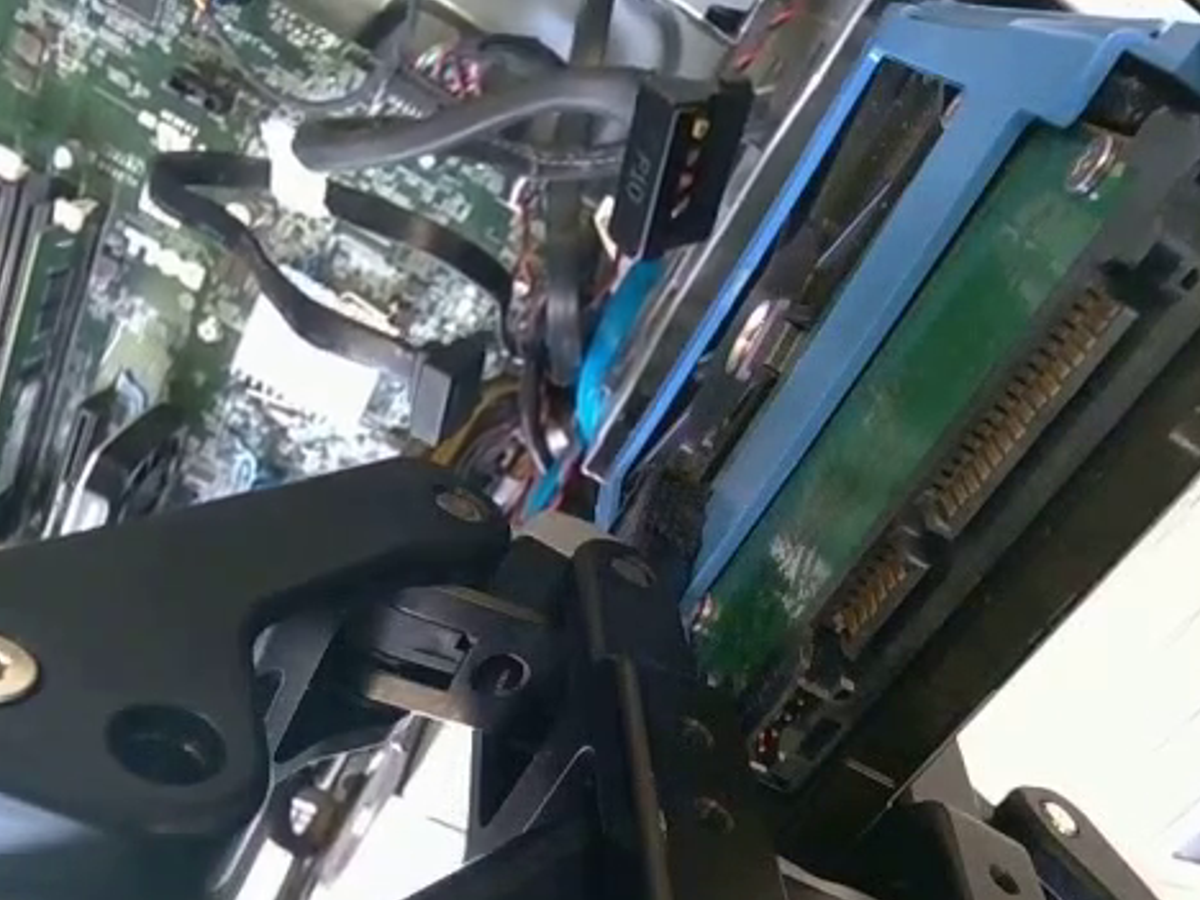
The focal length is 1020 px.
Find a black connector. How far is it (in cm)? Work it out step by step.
Pixel: (683, 144)
Opposite edges: (655, 256), (698, 82)
Span in the image = √((698 − 655)² + (256 − 82)²) = 179 px
Physical span ≈ 2.3 cm
Depth = focal length × physical span ÷ span in the image = 1020 × 2.3 ÷ 179 = 13.1 cm
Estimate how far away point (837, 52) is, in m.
0.180
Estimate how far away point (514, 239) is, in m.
0.326
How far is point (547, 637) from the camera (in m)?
0.107
